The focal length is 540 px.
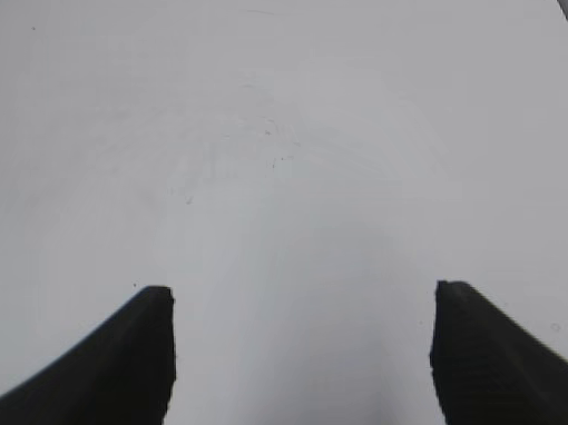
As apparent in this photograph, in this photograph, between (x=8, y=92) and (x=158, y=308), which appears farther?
(x=8, y=92)

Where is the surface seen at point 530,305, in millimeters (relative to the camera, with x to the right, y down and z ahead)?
(175, 66, 382)

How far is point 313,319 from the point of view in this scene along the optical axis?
0.377 meters

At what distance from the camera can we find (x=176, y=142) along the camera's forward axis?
474mm

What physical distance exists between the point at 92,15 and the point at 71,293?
1.067ft

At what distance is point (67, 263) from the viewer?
0.405 m

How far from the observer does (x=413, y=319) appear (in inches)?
14.83

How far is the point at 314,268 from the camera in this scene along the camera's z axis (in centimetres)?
40.1

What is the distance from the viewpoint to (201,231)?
420mm

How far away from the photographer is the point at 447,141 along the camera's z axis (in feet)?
1.557

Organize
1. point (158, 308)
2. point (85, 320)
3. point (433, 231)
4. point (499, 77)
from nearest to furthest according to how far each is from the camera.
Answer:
point (158, 308) < point (85, 320) < point (433, 231) < point (499, 77)

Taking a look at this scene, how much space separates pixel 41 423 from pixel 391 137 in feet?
1.429

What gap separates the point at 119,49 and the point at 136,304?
49.2 centimetres

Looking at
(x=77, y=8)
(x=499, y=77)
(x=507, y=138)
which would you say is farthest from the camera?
(x=77, y=8)

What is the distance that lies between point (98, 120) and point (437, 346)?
0.434 metres

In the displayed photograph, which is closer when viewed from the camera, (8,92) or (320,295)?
(320,295)

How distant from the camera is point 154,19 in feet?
1.890

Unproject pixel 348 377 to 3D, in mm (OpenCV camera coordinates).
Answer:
(42, 107, 353)

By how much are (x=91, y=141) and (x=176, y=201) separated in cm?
10.1

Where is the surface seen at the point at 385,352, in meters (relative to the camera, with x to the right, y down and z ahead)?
(0.068, 0.093, 0.363)

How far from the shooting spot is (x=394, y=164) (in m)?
0.460

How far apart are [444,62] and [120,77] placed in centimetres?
31.4

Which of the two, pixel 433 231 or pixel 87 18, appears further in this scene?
pixel 87 18
